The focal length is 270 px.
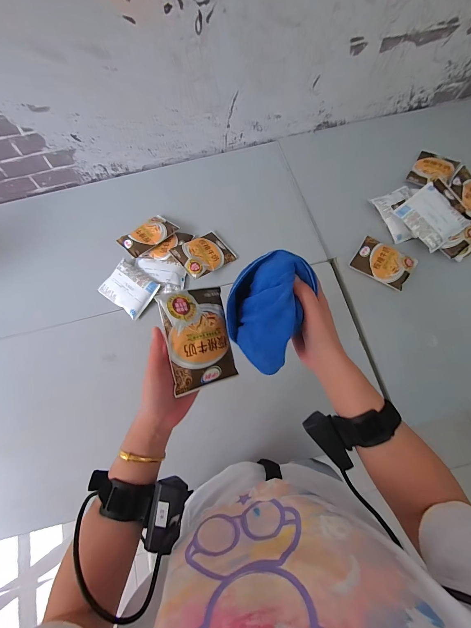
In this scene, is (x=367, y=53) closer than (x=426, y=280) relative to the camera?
Yes

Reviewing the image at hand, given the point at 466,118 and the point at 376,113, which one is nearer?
the point at 376,113

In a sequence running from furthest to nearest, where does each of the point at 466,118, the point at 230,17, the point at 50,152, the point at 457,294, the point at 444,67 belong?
the point at 457,294
the point at 466,118
the point at 444,67
the point at 50,152
the point at 230,17

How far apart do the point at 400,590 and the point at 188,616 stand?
0.498ft

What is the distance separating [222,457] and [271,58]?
85.9 centimetres

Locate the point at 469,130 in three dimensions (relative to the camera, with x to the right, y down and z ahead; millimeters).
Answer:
(947, -736, 1189)

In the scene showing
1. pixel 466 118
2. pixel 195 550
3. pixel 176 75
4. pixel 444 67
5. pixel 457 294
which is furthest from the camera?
pixel 457 294

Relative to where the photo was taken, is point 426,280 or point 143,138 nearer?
point 143,138

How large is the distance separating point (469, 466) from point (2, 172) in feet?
7.16

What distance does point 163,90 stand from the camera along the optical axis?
2.057 ft

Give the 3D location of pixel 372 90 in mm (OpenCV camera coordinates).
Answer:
(360, -587, 771)

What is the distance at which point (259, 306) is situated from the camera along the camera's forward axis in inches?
12.88

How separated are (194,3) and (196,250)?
426 millimetres

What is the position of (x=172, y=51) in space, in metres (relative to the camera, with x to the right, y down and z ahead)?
(-0.127, -0.520, 0.569)

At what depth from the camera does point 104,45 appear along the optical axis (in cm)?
52.4

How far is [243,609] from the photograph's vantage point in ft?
0.61

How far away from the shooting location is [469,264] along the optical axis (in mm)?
1351

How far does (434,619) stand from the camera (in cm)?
17.1

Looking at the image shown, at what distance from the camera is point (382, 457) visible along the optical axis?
312mm

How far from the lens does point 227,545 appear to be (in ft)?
0.82

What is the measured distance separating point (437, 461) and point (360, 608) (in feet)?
0.64

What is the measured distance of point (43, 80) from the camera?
0.55 m

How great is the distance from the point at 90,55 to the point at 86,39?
0.02 metres
